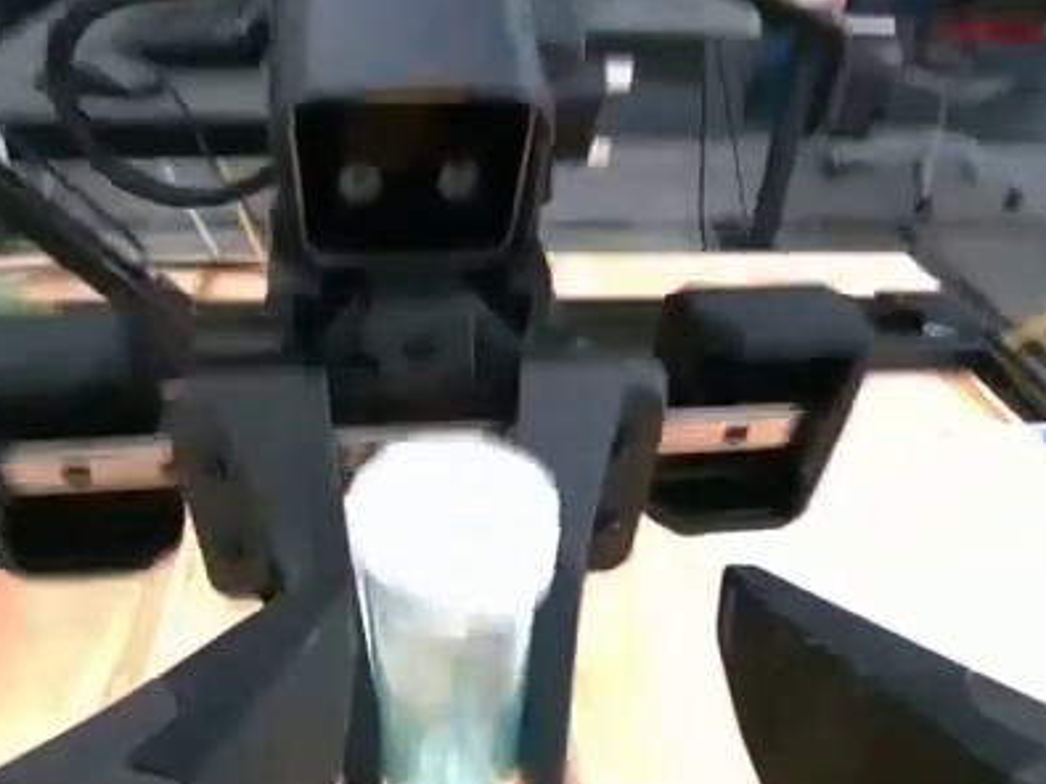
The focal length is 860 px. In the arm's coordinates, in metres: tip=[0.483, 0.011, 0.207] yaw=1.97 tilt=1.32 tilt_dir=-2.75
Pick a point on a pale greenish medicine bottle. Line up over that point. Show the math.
Pale greenish medicine bottle: at (454, 504)
Going straight down, the gripper lands at: (550, 644)
Offset right in the image: about -0.013 m
Offset up in the image: about 0.008 m
Image right, in the arm's axes = (cos(yaw), sin(yaw)) = (cos(1.97), sin(1.97)) = (-0.389, 0.921)
Image up, in the arm's axes = (-sin(yaw), cos(yaw)) = (-0.921, -0.389)
Move = offset right * image right + offset up * image up = -0.013 * (-0.389, 0.921) + 0.008 * (-0.921, -0.389) = (-0.002, -0.015) m
New position = tip + move = (0.483, 0.011) + (-0.002, -0.015) = (0.481, -0.004) m
Length of the move = sqrt((-0.002)^2 + (-0.015)^2) = 0.015 m
Already lined up (within 0.02 m)? 0.015 < 0.02, so yes
